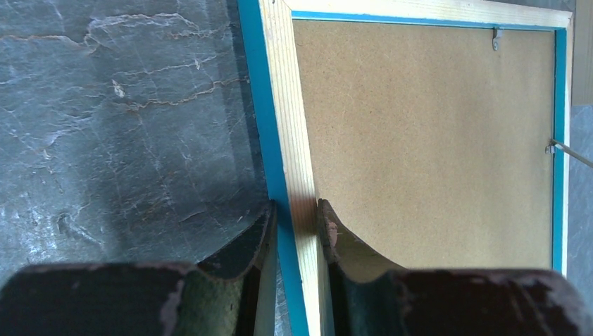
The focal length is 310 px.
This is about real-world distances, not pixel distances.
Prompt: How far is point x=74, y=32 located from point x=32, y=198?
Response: 59mm.

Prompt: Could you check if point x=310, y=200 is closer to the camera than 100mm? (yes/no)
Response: No.

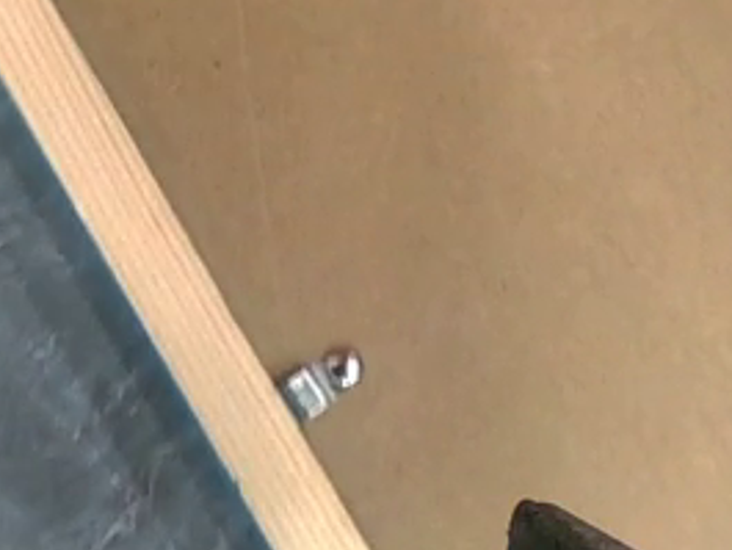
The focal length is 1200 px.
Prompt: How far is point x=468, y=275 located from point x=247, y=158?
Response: 46mm.

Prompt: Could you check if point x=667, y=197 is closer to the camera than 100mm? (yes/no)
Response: No.

